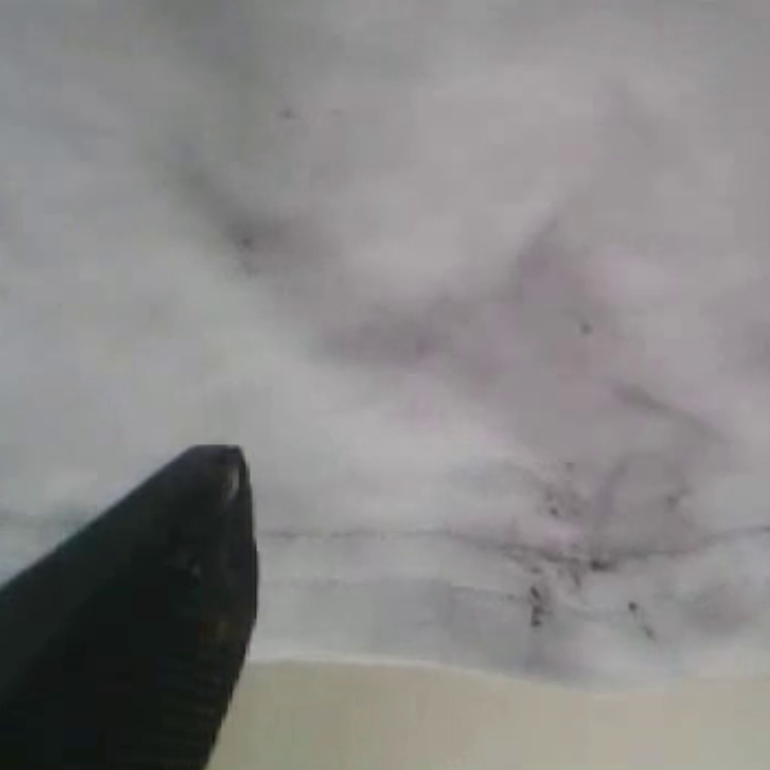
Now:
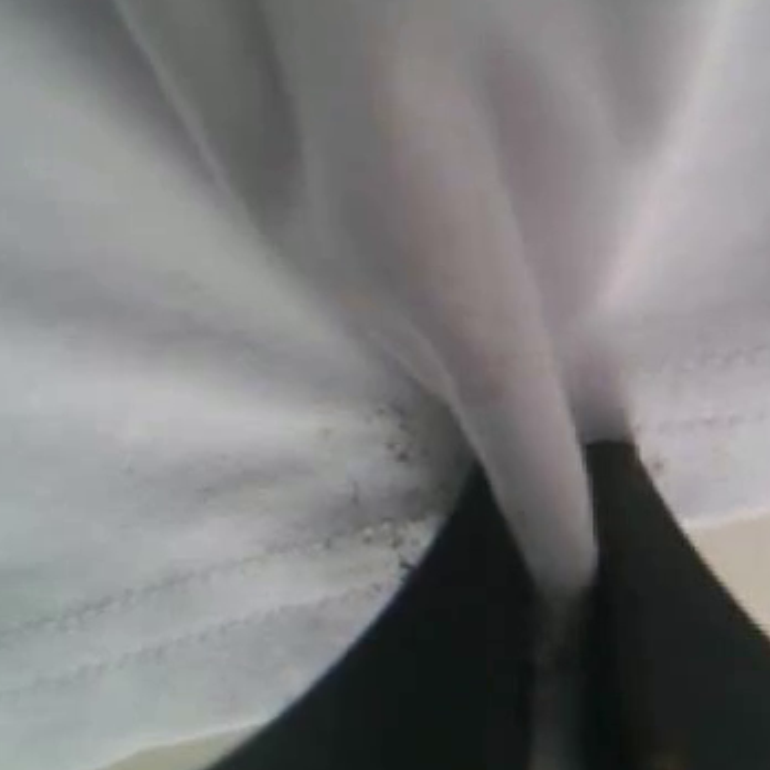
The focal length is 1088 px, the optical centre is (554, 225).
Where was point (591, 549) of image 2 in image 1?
on the gripper
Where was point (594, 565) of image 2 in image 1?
on the gripper
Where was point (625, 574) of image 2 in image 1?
on the gripper
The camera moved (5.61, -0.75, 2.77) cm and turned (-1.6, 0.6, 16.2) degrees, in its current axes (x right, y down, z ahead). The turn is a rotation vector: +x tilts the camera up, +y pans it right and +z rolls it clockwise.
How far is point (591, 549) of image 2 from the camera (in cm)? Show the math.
Same point in image 1: it moves with the camera, so can't triangulate
Depth by eye ~ 9.4 cm
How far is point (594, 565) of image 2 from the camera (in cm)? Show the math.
Same point in image 1: it moves with the camera, so can't triangulate
Depth by eye ~ 9.2 cm
